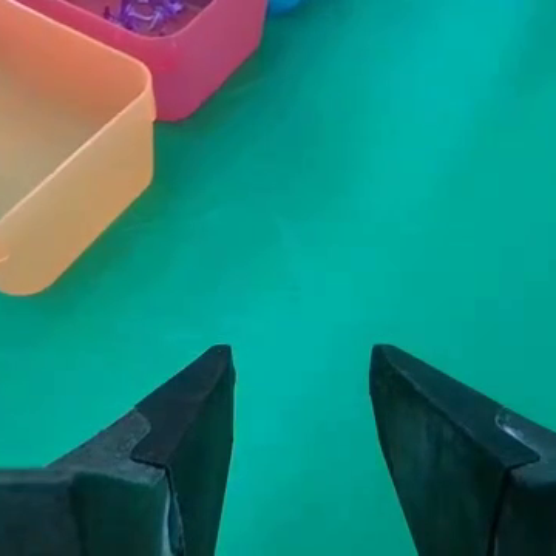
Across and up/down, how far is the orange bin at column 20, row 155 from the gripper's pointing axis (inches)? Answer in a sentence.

The gripper should go 6 inches to the left and 1 inch up.

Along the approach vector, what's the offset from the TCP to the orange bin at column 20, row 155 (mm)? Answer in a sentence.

The approach-axis offset between the TCP and the orange bin at column 20, row 155 is 214 millimeters.

